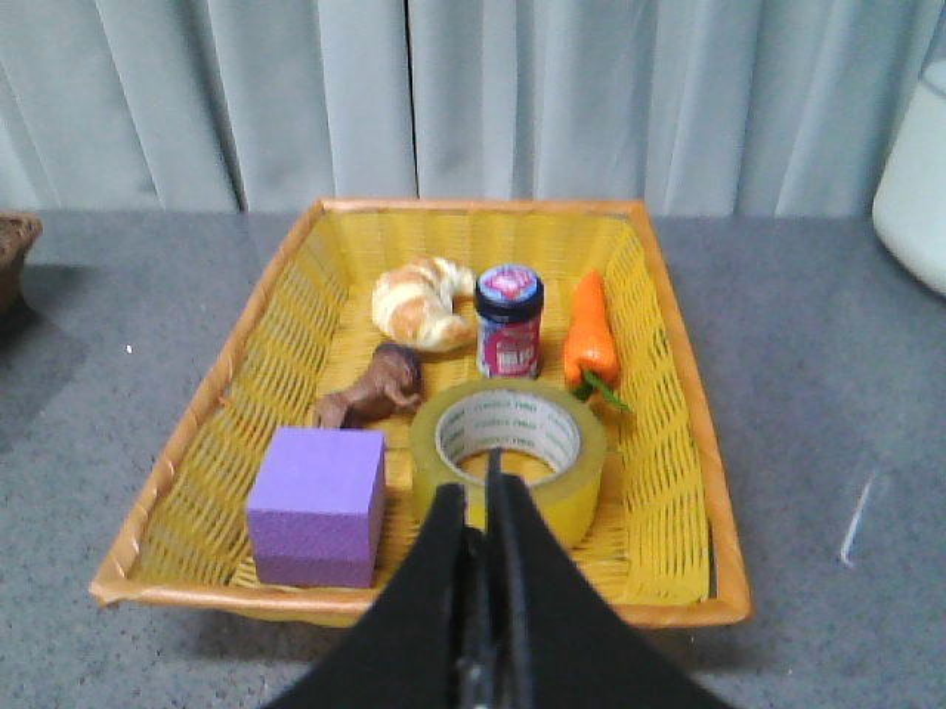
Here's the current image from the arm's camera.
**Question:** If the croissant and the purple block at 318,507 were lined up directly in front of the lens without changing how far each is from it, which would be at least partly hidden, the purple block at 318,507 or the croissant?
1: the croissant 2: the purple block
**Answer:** 1

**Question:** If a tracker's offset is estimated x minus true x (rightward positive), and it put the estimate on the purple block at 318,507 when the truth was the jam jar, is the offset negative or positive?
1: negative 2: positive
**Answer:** 1

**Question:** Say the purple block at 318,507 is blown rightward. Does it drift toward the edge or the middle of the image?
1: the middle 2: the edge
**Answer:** 1

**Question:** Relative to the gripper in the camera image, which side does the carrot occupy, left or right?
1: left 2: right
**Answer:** 2

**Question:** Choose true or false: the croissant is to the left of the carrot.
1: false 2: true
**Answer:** 2

